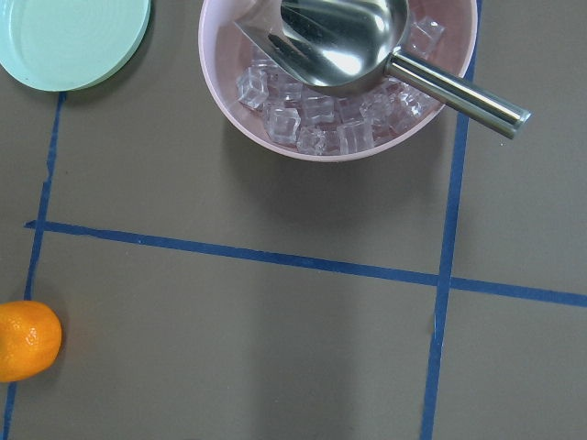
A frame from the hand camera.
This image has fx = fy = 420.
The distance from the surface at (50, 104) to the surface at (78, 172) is 3.3 inches.
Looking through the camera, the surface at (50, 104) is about 17.7 inches away.
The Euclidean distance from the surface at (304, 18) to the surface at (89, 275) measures 12.5 inches.
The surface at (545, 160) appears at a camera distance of 14.4 inches.
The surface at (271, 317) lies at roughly 15.5 inches from the camera.
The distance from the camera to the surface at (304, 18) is 12.3 inches.
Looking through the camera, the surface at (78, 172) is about 17.3 inches away.
